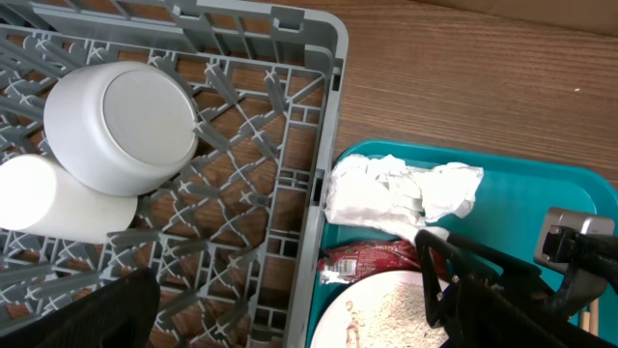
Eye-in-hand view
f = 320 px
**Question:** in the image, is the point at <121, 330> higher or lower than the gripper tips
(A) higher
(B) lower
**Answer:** B

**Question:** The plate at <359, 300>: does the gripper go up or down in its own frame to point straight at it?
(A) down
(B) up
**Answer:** A

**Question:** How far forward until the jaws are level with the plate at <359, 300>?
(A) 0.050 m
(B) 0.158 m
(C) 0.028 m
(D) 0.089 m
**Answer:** B

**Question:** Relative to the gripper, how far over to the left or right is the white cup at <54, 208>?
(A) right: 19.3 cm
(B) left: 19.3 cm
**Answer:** B

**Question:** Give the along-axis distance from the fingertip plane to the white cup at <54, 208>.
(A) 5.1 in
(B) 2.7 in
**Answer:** A

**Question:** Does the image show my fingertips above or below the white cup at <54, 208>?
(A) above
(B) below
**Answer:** B

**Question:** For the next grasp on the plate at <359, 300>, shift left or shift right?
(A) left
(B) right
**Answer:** B

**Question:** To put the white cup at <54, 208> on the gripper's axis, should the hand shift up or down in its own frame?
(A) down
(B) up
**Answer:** A

